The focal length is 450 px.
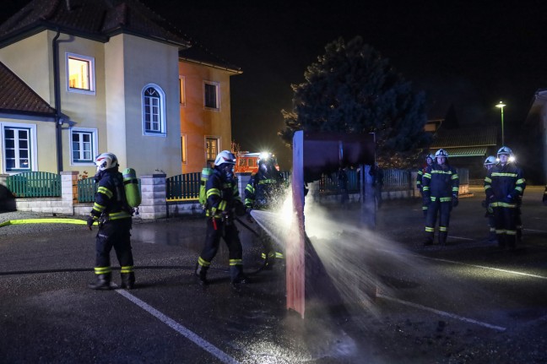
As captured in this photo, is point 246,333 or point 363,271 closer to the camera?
point 246,333

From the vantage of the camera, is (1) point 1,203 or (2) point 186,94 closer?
(1) point 1,203

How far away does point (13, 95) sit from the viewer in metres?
18.3

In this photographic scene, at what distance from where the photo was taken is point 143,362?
3760mm

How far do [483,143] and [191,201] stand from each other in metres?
39.3

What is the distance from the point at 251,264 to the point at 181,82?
18.0m

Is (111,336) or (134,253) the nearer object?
(111,336)

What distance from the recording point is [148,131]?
20484mm

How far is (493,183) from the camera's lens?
877cm

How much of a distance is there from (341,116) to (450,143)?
2919 cm

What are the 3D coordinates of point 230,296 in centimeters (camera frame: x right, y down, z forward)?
(-54, 144, 562)

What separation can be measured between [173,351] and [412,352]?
2.08 m

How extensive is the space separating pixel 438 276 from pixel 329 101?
1882 centimetres

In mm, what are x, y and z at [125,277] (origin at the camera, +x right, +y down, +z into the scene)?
(-1994, 1284, 6051)

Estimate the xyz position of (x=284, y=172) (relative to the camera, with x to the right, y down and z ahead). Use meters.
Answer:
(0.43, -0.35, 16.86)

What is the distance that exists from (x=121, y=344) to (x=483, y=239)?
8.14 metres

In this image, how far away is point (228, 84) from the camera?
2584cm

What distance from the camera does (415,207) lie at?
1814 centimetres

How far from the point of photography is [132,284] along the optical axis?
6062 millimetres

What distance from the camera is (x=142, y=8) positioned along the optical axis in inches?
942

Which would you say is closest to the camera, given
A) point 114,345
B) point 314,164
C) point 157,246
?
point 114,345

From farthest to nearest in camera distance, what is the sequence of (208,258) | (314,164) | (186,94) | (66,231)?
1. (186,94)
2. (66,231)
3. (208,258)
4. (314,164)

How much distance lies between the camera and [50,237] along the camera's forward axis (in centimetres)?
1077
